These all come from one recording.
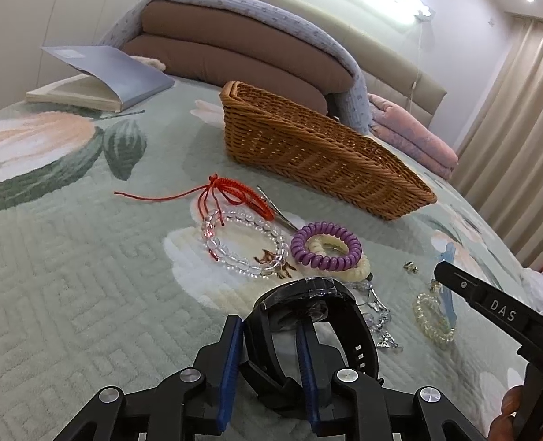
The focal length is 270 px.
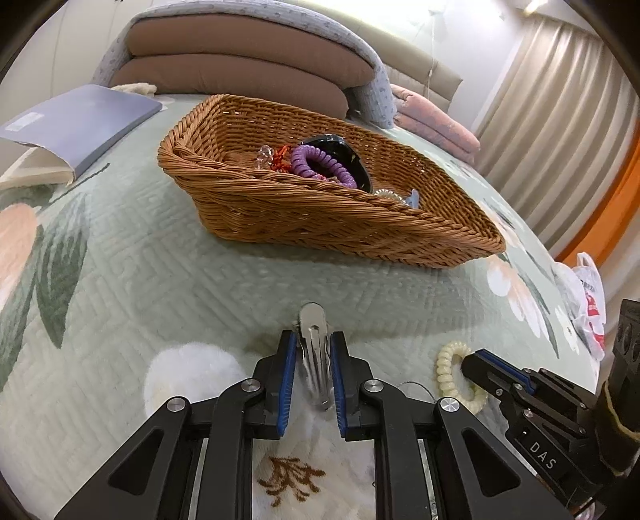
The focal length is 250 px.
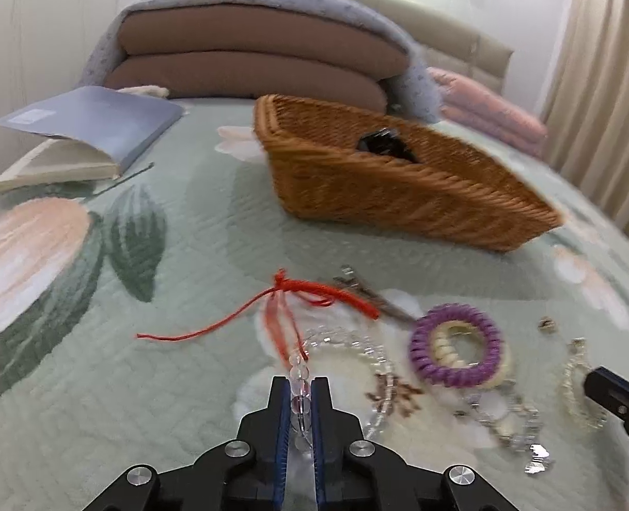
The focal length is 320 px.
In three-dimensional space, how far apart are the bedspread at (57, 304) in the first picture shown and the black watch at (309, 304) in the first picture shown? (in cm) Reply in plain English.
I'd say 11.8 centimeters.
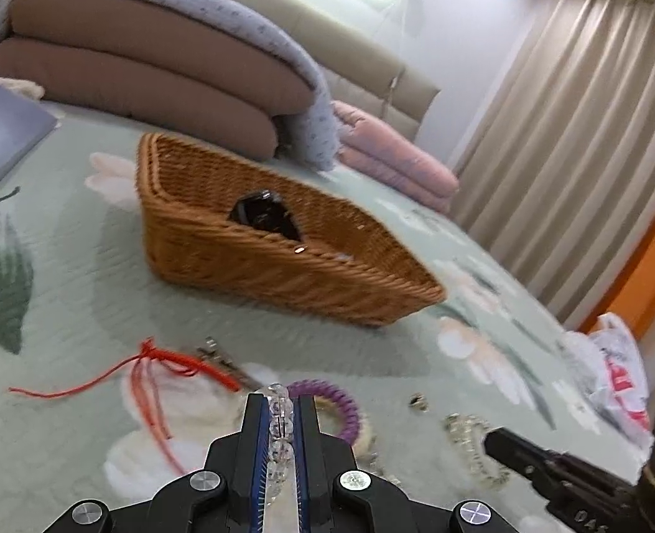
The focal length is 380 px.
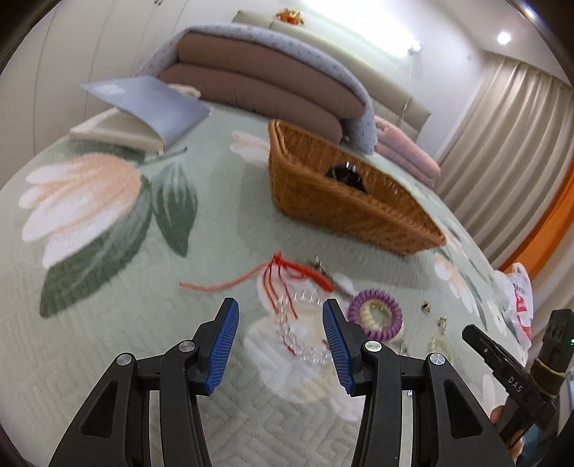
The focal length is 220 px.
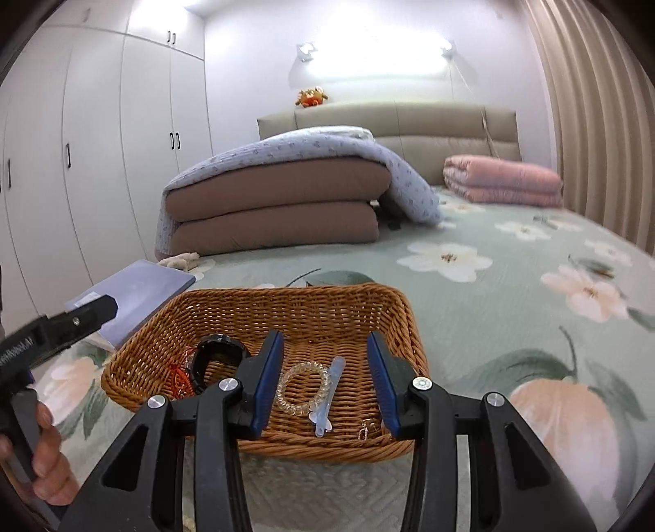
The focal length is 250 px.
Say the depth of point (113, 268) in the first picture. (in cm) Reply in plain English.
Estimated at 12.2 centimeters.
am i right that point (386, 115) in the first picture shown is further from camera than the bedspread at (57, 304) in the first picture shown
Yep
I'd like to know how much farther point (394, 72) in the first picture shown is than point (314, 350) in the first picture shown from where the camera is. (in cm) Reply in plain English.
About 152.2 centimeters further away.
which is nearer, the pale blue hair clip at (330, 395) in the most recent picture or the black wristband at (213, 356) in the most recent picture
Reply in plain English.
The pale blue hair clip, by the look of it.
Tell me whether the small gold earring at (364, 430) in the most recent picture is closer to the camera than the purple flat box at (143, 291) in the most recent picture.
Yep
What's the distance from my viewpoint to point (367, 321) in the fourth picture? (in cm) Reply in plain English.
35.1 centimeters or so.
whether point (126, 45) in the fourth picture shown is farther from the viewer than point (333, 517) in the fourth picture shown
Yep
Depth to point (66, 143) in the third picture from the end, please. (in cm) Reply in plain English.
Approximately 37.1 centimeters.
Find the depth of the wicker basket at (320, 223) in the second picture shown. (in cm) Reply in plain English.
The camera is 13.8 centimeters from the wicker basket at (320, 223) in the second picture shown.
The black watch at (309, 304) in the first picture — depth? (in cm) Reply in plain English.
The depth is 11.3 centimeters.
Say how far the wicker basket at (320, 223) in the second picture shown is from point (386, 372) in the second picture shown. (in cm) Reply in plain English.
About 9.4 centimeters.
